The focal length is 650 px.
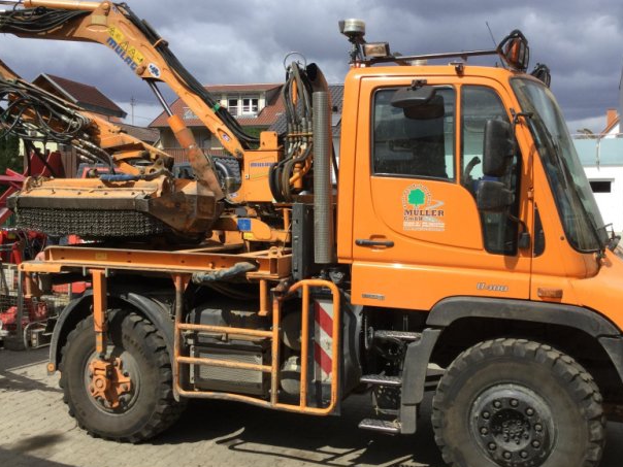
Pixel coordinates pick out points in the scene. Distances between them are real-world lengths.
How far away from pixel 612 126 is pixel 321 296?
127ft

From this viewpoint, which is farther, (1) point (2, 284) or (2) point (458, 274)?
(1) point (2, 284)

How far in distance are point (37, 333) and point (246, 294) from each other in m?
4.66

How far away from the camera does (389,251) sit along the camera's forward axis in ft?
14.6

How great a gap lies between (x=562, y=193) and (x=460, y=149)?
0.71 metres

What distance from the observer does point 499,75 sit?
13.9ft

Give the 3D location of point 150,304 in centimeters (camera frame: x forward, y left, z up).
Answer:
(532, 131, -58)

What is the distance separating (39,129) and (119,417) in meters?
3.13

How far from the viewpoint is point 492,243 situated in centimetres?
417

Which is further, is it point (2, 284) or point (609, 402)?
point (2, 284)

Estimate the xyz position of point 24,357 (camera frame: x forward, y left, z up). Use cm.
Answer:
(842, 366, -158)

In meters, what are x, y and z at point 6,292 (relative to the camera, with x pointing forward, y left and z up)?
(9.79, 4.50, -0.87)

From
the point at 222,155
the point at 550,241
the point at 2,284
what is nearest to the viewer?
the point at 550,241

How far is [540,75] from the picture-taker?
5089 mm

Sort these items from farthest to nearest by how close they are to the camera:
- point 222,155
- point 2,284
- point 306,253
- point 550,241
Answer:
point 2,284
point 222,155
point 306,253
point 550,241

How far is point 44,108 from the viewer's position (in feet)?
21.7

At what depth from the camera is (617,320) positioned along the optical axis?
154 inches

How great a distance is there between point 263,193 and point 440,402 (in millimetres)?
2333

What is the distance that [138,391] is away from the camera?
5346 mm

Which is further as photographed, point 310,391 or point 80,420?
point 80,420

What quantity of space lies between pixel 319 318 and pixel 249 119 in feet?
140

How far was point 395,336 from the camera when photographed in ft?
14.8

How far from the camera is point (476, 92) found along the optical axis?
4.23 metres
